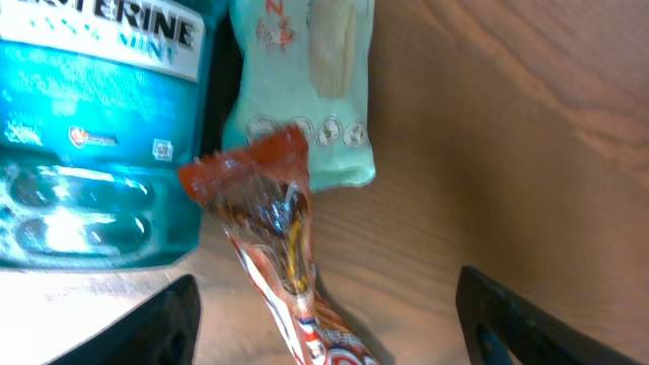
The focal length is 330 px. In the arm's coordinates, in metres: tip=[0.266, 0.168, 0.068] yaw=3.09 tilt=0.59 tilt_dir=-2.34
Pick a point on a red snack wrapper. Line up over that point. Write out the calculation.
Red snack wrapper: at (270, 233)
Going straight down, the gripper lands at: (284, 271)
Error right in the picture ≈ -0.007 m
Error up in the picture ≈ 0.015 m
Picture right, in the arm's axes = (cos(yaw), sin(yaw)) = (cos(3.09), sin(3.09)) = (-0.999, 0.052)
Picture up, in the arm's axes = (-sin(yaw), cos(yaw)) = (-0.052, -0.999)
Move = error right · picture right + error up · picture up = -0.007 · (-0.999, 0.052) + 0.015 · (-0.052, -0.999) = (0.006, -0.015) m
Target = tip + move = (0.266, 0.168) + (0.006, -0.015) = (0.272, 0.153) m
Distance to move = √(0.006² + (-0.015)²) = 0.016 m
Lined up already (within 0.02 m)? 0.016 < 0.02, so yes
